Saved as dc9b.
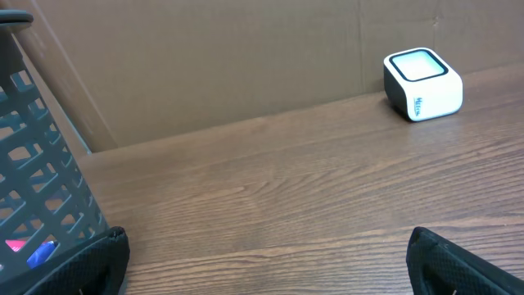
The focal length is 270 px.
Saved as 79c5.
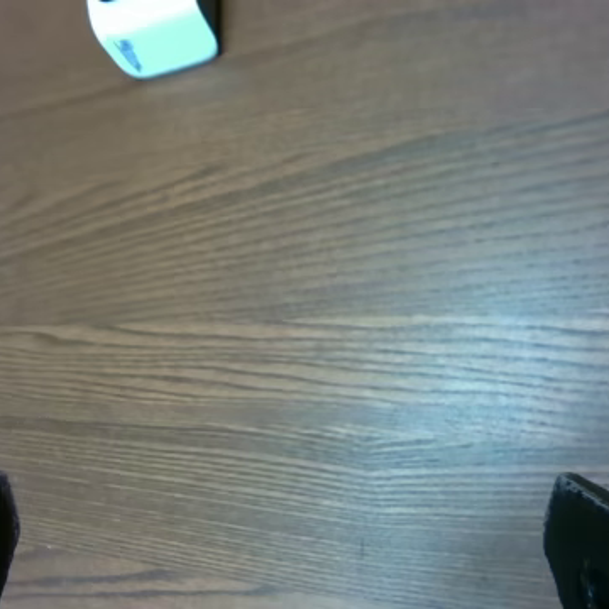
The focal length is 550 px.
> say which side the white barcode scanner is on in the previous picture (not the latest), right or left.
Right.
